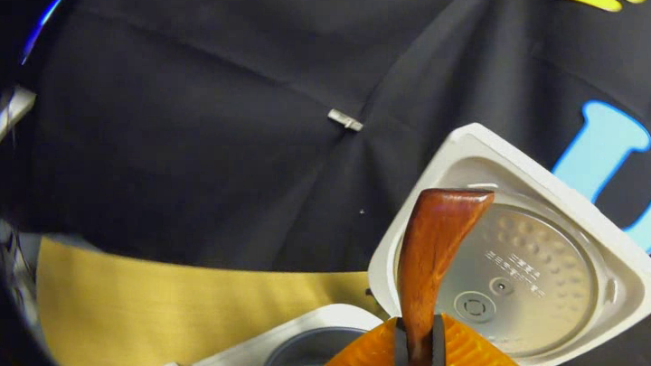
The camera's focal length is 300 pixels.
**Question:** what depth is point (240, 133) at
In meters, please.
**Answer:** ~0.838 m

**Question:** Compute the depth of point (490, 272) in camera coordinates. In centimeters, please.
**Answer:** ~19.9 cm

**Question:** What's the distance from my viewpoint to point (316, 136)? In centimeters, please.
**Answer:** ~80.1 cm

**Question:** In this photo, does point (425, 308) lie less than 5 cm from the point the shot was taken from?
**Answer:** nope

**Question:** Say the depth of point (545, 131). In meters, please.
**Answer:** ~0.443 m

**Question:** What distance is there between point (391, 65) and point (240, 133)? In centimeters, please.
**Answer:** ~47.9 cm

